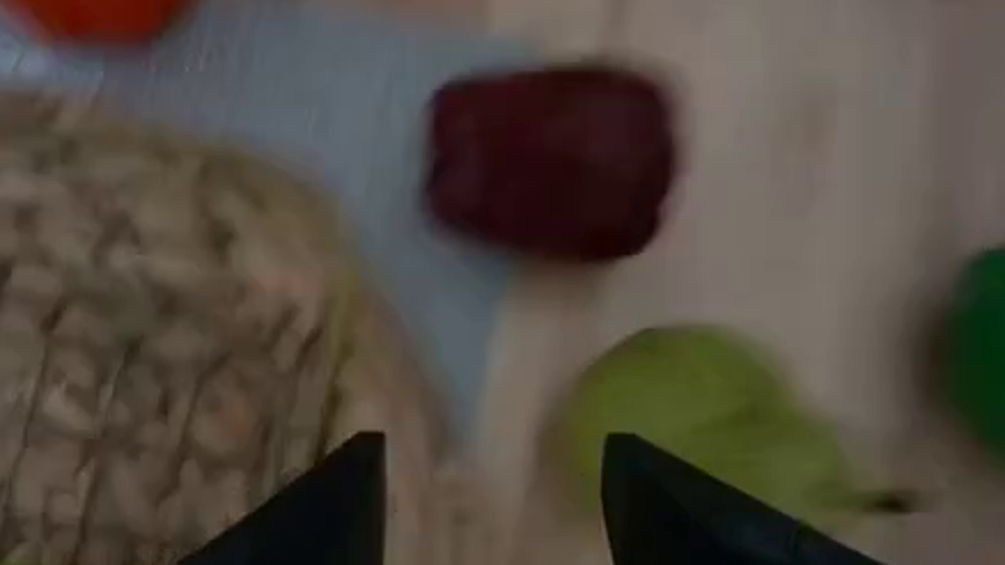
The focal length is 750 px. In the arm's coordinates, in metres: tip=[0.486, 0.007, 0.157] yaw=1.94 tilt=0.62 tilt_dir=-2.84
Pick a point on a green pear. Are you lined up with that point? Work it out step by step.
Green pear: pixel (707, 421)
Where the gripper would land if lowered vertically: (450, 517)
Gap right in the image ≈ 0.065 m
Gap up in the image ≈ 0.022 m
Image right, in the arm's axes = (cos(yaw), sin(yaw)) = (cos(1.94), sin(1.94)) = (-0.361, 0.933)
Image up, in the arm's axes = (-sin(yaw), cos(yaw)) = (-0.933, -0.361)
Move = gap right * image right + gap up * image up = 0.065 * (-0.361, 0.933) + 0.022 * (-0.933, -0.361) = (-0.044, 0.053) m
Goal = tip + move = (0.486, 0.007) + (-0.044, 0.053) = (0.442, 0.060) m
Distance to move = sqrt((-0.044)^2 + 0.053^2) = 0.069 m
Lined up (within 0.02 m)? 0.069 >= 0.02, so no
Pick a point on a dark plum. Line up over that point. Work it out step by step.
Dark plum: pixel (554, 159)
Where the gripper would land if lowered vertically: (450, 517)
Gap right in the image ≈ 0.029 m
Gap up in the image ≈ 0.103 m
Image right, in the arm's axes = (cos(yaw), sin(yaw)) = (cos(1.94), sin(1.94)) = (-0.361, 0.933)
Image up, in the arm's axes = (-sin(yaw), cos(yaw)) = (-0.933, -0.361)
Move = gap right * image right + gap up * image up = 0.029 * (-0.361, 0.933) + 0.103 * (-0.933, -0.361) = (-0.107, -0.010) m
Goal = tip + move = (0.486, 0.007) + (-0.107, -0.010) = (0.379, -0.003) m
Distance to move = sqrt((-0.107)^2 + (-0.010)^2) = 0.107 m
Lined up to begin with (within 0.02 m)? 0.107 >= 0.02, so no
